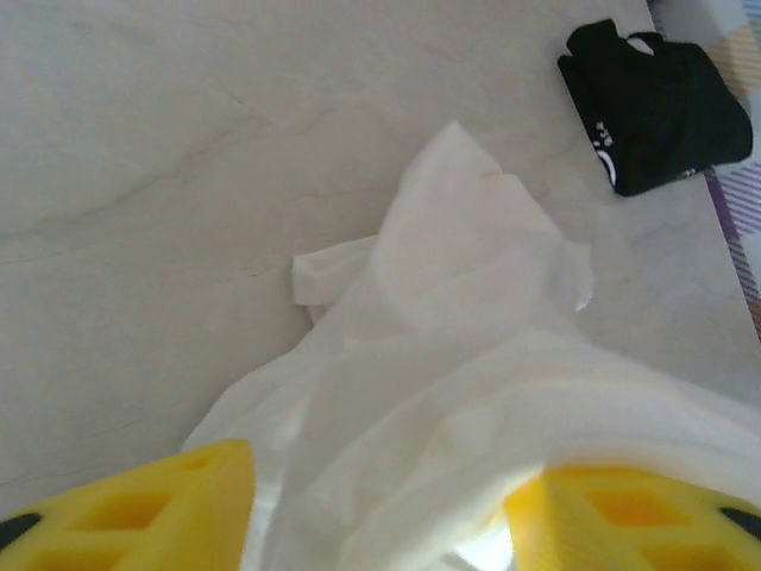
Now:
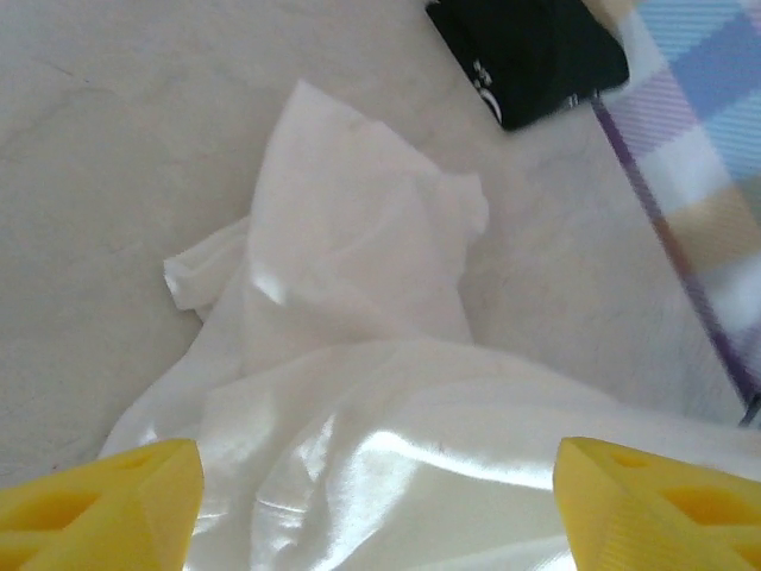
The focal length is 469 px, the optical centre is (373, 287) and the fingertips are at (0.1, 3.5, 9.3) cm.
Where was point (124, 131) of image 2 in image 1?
[277, 159]
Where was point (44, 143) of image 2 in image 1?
[210, 165]
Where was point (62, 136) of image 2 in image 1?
[226, 160]
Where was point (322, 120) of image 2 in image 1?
[463, 162]
